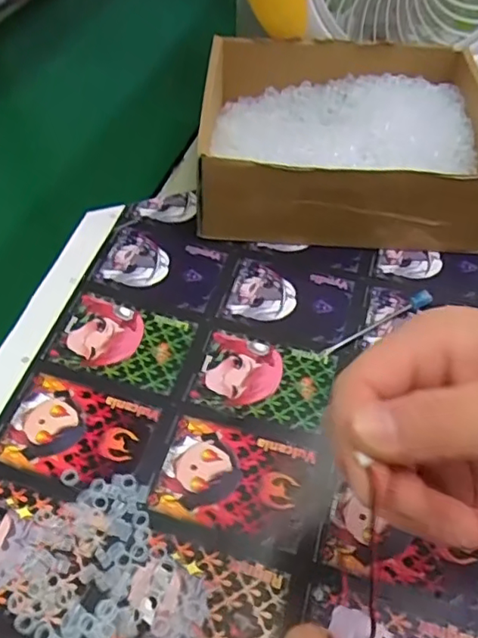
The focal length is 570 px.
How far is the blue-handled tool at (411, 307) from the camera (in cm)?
36.9
